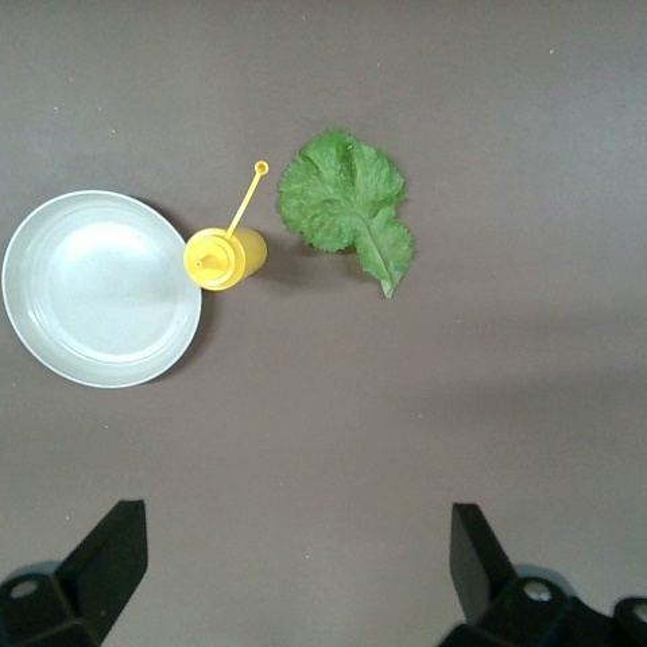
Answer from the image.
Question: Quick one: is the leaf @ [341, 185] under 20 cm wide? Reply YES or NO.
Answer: YES

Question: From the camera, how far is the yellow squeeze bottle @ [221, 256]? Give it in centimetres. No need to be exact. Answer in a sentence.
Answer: From where the picture was taken, the yellow squeeze bottle @ [221, 256] is about 39 cm away.

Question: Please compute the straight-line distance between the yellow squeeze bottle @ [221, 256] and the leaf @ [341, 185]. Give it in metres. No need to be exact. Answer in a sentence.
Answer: The segment joining the yellow squeeze bottle @ [221, 256] and the leaf @ [341, 185] has a length of 0.17 m.

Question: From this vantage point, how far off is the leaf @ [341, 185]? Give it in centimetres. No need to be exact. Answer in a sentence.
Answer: The depth of the leaf @ [341, 185] is 51 cm.

